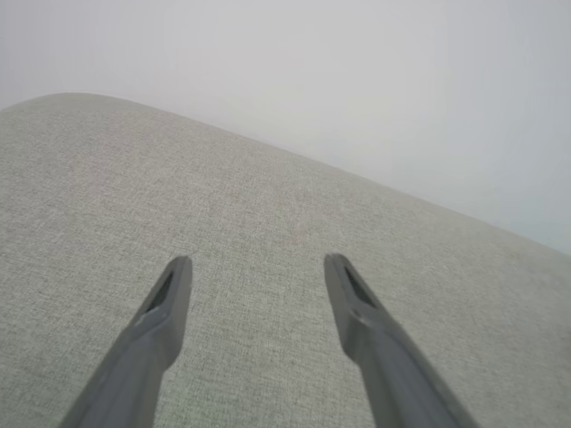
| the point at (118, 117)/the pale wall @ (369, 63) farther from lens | the pale wall @ (369, 63) |
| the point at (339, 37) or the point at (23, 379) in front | the point at (23, 379) |
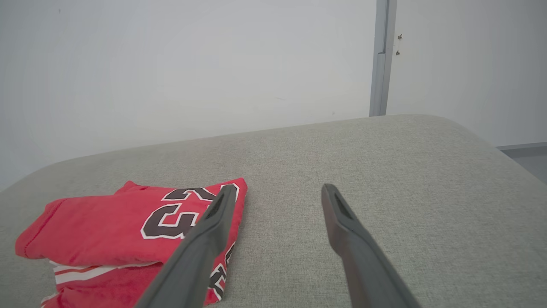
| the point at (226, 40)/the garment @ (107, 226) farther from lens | the point at (226, 40) |
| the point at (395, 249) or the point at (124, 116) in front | the point at (395, 249) |
